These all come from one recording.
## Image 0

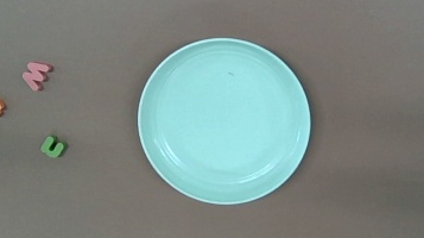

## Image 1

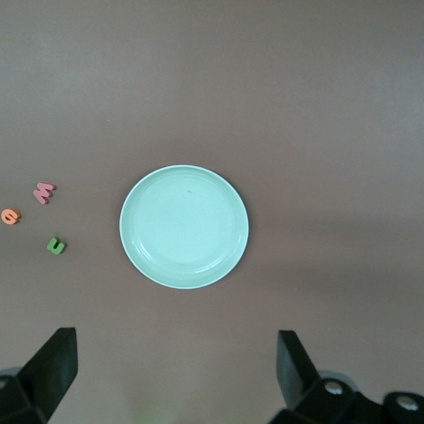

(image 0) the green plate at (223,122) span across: 0.199 m
